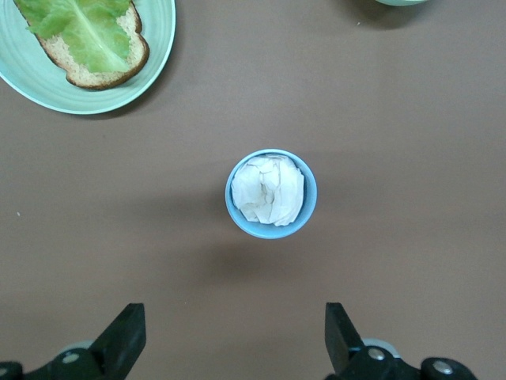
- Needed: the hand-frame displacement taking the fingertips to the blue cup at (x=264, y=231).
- 1.8 centimetres to the right, 1.7 centimetres up and 12.1 centimetres forward
